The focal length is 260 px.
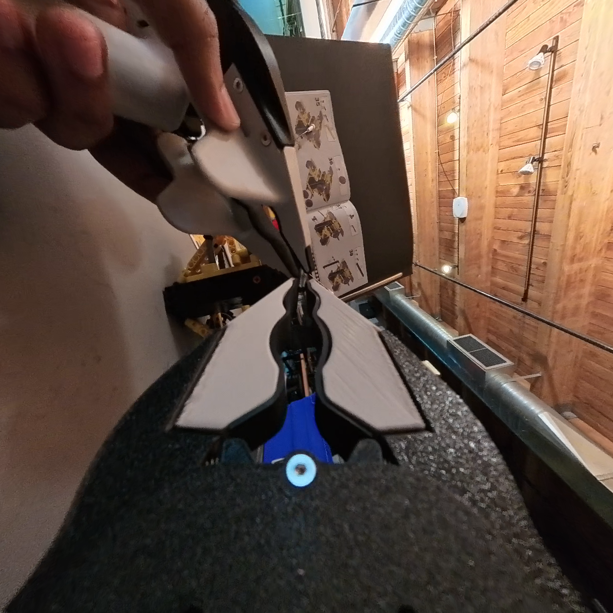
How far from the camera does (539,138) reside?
8.230 ft

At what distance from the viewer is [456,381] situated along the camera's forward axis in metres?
4.72

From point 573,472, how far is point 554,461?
5.94 inches

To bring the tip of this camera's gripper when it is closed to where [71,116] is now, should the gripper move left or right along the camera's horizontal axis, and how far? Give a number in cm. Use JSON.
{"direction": "left", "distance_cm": 8.7}

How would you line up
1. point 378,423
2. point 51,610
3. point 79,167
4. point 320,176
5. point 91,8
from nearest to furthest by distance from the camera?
point 51,610
point 378,423
point 91,8
point 79,167
point 320,176

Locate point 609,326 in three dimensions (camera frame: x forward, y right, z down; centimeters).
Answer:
(230.5, 271.3, 17.6)

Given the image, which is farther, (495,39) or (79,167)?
(495,39)

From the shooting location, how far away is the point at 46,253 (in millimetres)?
133

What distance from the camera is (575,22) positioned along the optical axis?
2025 mm

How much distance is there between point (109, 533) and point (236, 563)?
23 mm

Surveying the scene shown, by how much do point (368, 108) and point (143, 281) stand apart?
52.4 centimetres

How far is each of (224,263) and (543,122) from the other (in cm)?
348.4

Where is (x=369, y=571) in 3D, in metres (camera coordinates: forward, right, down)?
(0.040, 0.010, 0.041)

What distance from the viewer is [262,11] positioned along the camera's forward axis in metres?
4.42

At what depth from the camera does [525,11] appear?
92.69 inches

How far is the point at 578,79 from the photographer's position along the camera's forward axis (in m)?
1.79

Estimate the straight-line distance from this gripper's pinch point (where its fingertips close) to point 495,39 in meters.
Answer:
4.08

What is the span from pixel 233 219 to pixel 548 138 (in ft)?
11.78

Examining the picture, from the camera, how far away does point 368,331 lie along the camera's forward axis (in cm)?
9.6

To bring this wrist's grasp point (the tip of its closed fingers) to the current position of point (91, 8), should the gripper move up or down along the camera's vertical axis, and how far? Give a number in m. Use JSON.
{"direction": "up", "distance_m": 0.096}

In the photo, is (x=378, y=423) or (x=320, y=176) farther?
(x=320, y=176)

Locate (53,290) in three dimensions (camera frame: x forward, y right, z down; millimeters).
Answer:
(132, -130, -8)

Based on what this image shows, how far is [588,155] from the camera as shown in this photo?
6.222ft

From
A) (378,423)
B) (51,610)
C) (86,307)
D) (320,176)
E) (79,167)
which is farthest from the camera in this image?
(320,176)

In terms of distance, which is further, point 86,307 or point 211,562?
point 86,307

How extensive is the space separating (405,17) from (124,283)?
428.6 centimetres

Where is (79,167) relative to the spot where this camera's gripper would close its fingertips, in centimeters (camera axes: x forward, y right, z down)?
(1.8, -15.0, -7.8)
